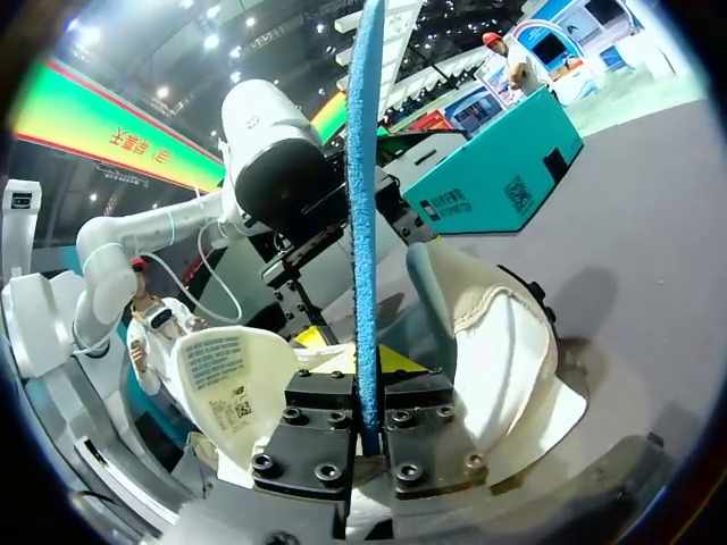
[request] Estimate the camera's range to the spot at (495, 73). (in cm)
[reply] 455.5 cm
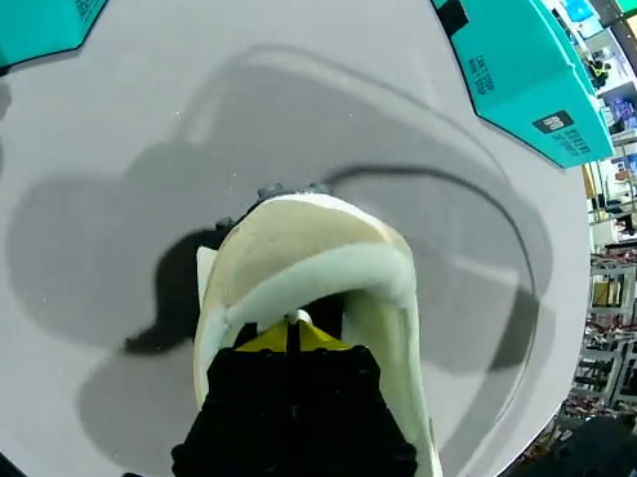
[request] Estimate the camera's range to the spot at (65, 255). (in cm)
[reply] 11.6 cm
